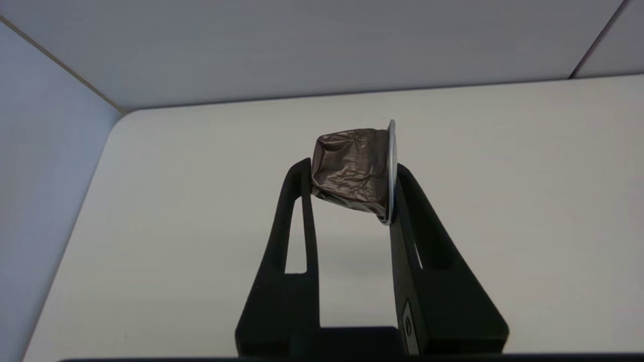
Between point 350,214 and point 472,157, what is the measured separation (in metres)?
0.10

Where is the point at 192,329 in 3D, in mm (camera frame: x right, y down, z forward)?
(-96, 103, 231)

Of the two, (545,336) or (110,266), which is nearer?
(545,336)

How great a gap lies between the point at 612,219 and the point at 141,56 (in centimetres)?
35.8

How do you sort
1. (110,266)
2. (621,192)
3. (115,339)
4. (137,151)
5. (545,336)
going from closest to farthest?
1. (545,336)
2. (621,192)
3. (115,339)
4. (110,266)
5. (137,151)

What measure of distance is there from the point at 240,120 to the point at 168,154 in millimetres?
74

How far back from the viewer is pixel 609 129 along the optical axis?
23.2 centimetres

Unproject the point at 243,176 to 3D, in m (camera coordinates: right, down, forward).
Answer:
(-0.070, -0.007, 0.274)

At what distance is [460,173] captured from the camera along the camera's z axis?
239 millimetres

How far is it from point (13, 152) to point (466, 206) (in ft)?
1.09

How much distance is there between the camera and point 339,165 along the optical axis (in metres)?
0.11

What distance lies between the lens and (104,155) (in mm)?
312

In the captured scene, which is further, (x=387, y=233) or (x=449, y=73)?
(x=449, y=73)

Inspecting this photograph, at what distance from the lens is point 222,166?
28.2 centimetres

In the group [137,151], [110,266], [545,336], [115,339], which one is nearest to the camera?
[545,336]

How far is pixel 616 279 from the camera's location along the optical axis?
0.636ft

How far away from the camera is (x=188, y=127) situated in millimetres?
307

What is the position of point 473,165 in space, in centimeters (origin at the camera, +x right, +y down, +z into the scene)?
(10.9, -1.5, 24.0)

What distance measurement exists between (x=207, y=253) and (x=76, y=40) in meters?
0.19

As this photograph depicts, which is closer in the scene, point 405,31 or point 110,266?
point 405,31

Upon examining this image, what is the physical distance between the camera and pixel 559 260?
20.4 centimetres

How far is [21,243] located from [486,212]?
13.60 inches

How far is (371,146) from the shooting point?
11.2 centimetres
